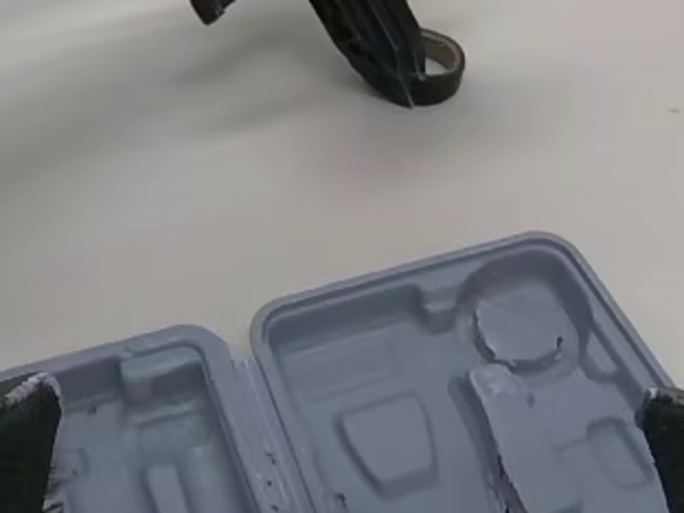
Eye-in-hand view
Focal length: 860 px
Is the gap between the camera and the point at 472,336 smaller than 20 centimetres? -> no
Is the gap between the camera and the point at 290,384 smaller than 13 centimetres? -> no
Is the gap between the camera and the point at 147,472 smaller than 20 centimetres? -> no
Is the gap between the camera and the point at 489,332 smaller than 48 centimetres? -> yes
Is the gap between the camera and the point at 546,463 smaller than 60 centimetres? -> yes
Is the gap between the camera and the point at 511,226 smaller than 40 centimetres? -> yes
